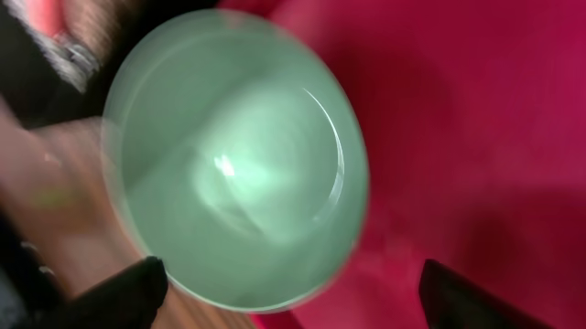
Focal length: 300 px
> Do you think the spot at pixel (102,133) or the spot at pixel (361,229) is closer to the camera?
The spot at pixel (361,229)
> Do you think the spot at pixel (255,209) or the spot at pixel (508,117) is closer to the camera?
The spot at pixel (508,117)
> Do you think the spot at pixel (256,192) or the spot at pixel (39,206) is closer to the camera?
The spot at pixel (256,192)
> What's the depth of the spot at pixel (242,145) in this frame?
150 millimetres
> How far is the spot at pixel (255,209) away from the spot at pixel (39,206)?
195 millimetres
